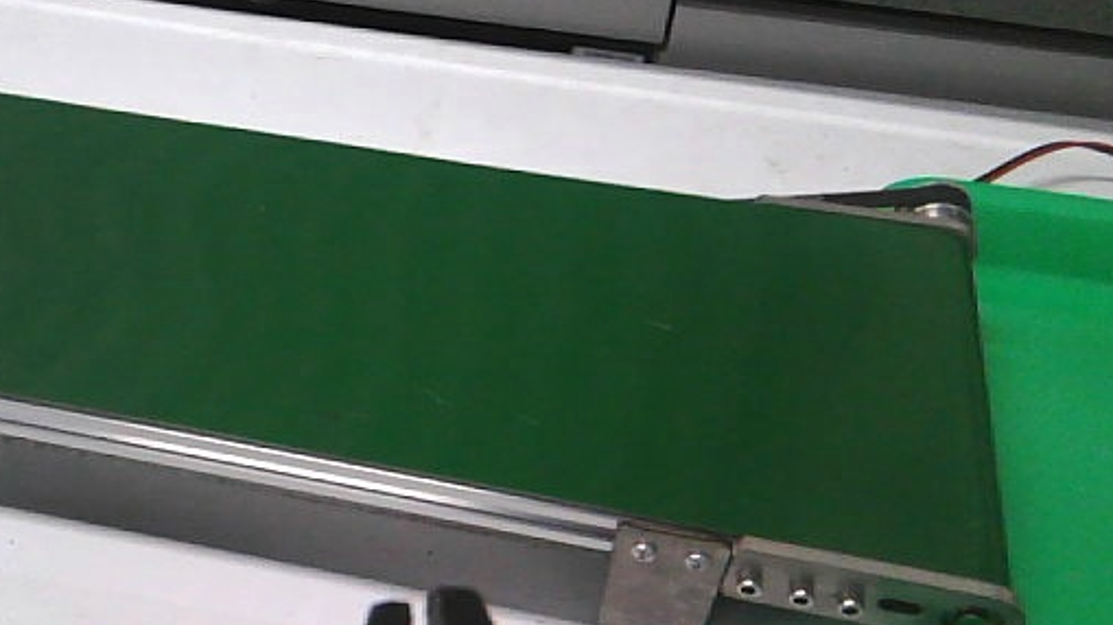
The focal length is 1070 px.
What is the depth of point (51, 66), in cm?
57.1
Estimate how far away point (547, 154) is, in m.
0.525
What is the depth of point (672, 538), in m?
0.315
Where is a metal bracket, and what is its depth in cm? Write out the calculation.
Location: (668, 569)
Endpoints: (609, 575), (714, 597)
Apparent size = √((714 - 609)² + (597 - 575)²) = 107 px
Real size ≈ 3.2 cm
Depth = focal length × real size / apparent size = 1070 × 3.2 / 107 = 32.0 cm
